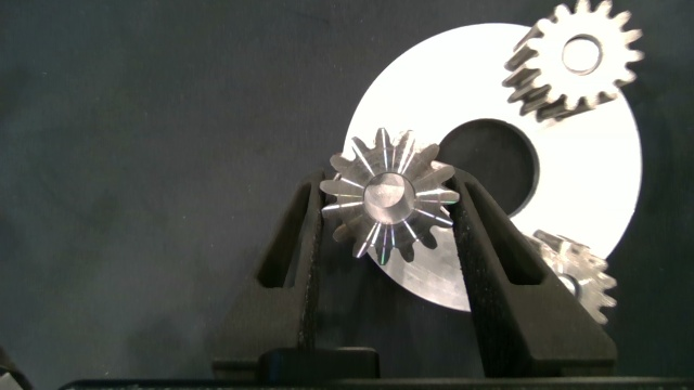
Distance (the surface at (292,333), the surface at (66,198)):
21 cm
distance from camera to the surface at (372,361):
6 cm
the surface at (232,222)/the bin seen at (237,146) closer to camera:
No bin visible
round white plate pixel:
(457,76)
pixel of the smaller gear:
(389,200)
